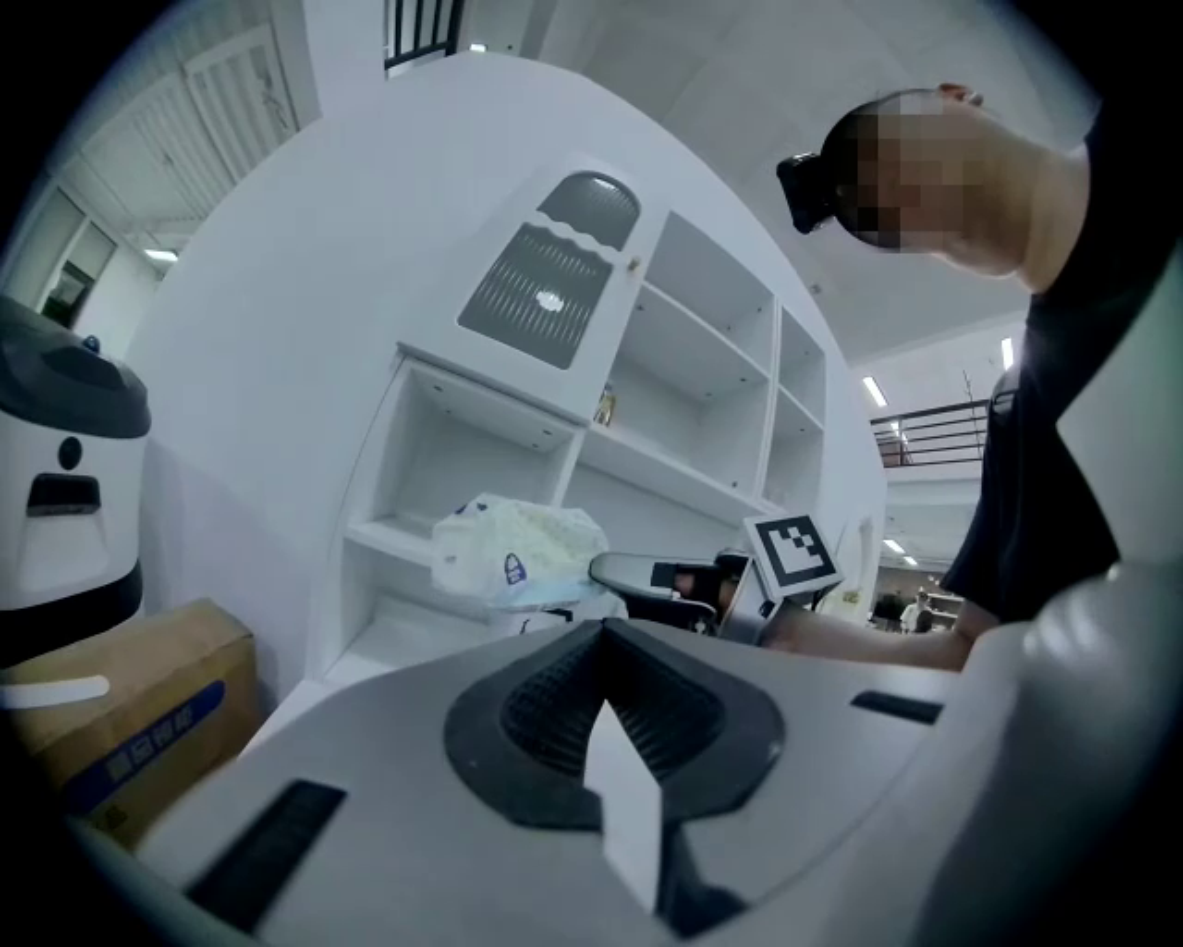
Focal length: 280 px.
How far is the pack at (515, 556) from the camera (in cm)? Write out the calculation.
Real span ~ 8.5 cm
Edge pixels: (507, 608), (525, 502)
Apparent span = sqrt((525 - 507)**2 + (608 - 502)**2) = 108 px
Distance from the camera = focal length * real span / apparent span = 280 * 8.5 / 108 = 22.0 cm
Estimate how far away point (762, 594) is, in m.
0.162
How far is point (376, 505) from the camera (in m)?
0.375
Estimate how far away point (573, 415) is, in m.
0.399
